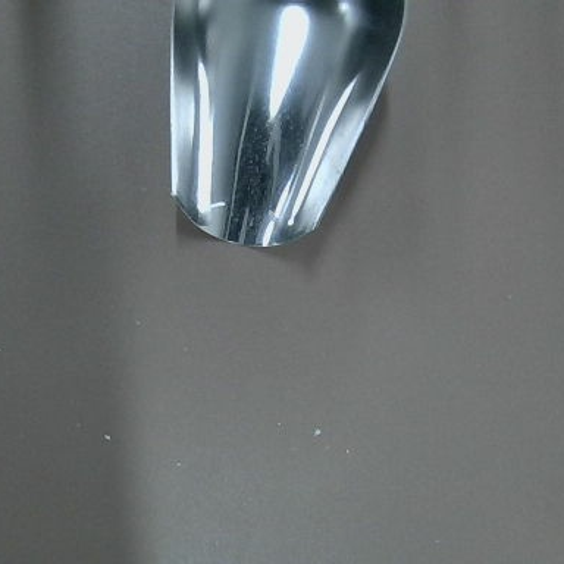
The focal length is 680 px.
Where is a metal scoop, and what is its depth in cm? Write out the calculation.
Pixel: (278, 80)
Endpoints: (172, 123), (364, 123)
Size in pixels = 364 - 172 = 192 px
Real size ~ 8.6 cm
Depth = focal length * real size / size in pixels = 680 * 8.6 / 192 = 30.5 cm
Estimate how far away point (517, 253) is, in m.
0.32
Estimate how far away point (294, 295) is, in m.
0.33
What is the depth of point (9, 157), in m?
0.33
